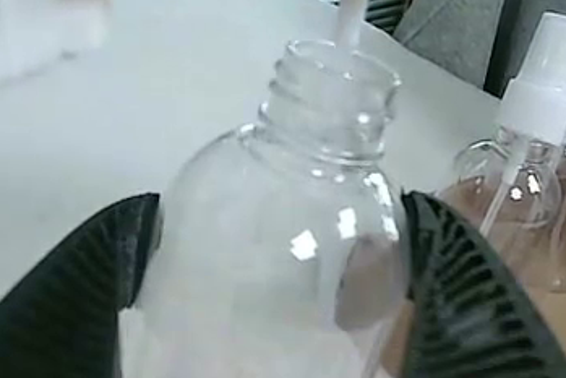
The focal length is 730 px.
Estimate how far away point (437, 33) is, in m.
0.60
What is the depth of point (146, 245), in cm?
11.9
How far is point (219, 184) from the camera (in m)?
0.12
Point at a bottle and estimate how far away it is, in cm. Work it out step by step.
Position in the image: (270, 197)
Opposite edges: (157, 244), (399, 305)
Size in pixels = sqrt((399 - 157)**2 + (305 - 244)**2) = 250 px
Real size ~ 4.2 cm
Depth = focal length * real size / size in pixels = 730 * 4.2 / 250 = 12.3 cm
